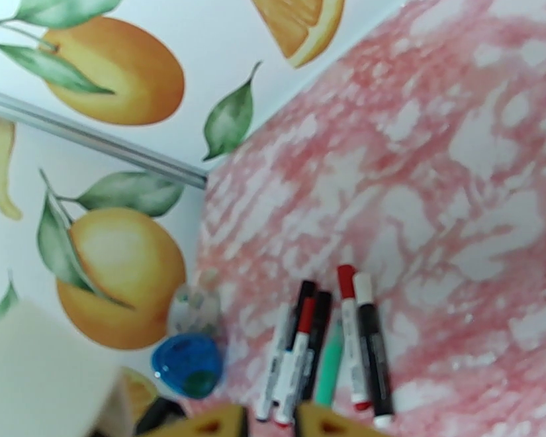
How far from the camera would you say pixel x=498, y=122 is?

Estimated at 32.4 cm.

Am I right that pixel x=44, y=220 is closer to the camera than pixel x=351, y=347, or not?

No.

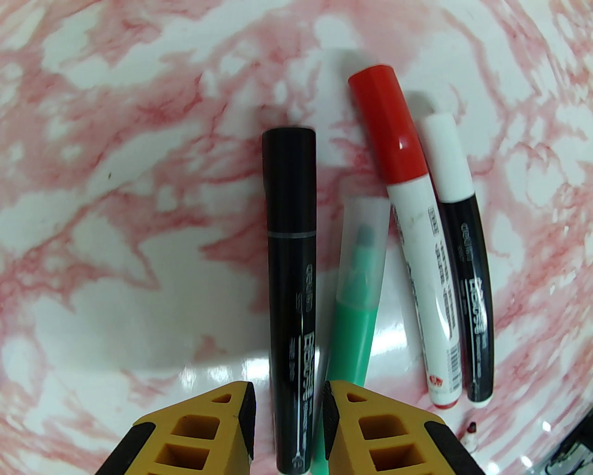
How far from the camera would you say pixel x=346, y=398 is?

Estimated at 7.6 cm.

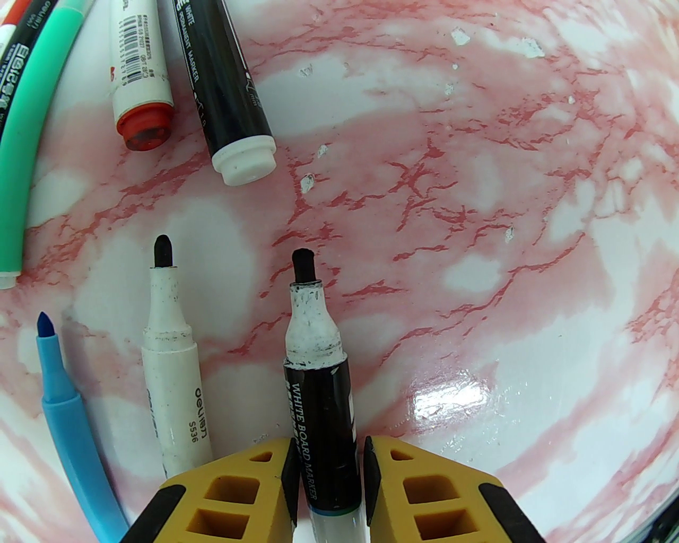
How far from the camera would you say pixel x=273, y=415 is?

Estimated at 9.1 cm.

